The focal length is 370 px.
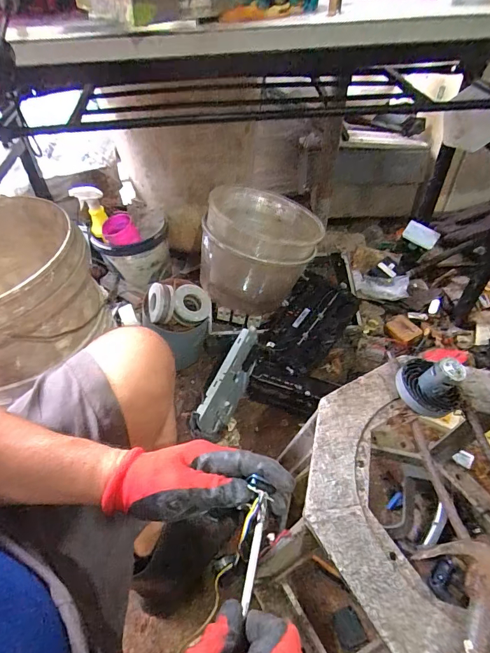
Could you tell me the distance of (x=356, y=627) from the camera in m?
0.63

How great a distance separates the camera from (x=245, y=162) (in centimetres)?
114.6

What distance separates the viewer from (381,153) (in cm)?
133.6

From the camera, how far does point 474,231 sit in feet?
4.18

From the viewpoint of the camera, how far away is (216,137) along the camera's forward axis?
976 mm

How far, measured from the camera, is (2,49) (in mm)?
452

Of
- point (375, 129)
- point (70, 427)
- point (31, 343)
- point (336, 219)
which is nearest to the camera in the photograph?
point (70, 427)

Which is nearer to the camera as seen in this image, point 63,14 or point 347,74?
point 63,14

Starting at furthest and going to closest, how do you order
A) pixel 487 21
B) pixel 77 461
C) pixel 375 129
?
pixel 375 129, pixel 487 21, pixel 77 461

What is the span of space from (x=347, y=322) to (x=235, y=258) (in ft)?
1.14

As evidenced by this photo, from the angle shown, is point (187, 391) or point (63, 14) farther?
point (187, 391)

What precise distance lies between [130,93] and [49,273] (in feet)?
1.68

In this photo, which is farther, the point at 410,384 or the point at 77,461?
the point at 410,384

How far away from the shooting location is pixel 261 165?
1.50 meters

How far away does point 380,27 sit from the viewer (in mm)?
575

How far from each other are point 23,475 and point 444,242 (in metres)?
1.36

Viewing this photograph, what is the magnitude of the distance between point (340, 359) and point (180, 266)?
0.72 metres

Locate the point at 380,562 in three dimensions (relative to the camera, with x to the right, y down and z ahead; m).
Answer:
(0.147, 0.257, 0.406)

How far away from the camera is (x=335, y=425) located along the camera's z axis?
51.3 centimetres

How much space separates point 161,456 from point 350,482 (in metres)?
0.25

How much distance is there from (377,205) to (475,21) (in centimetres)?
82.9

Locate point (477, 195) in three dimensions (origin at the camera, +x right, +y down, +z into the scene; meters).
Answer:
(0.809, -0.457, 1.347)

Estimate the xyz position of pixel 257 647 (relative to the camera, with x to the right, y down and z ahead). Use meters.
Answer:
(0.008, 0.218, 0.249)
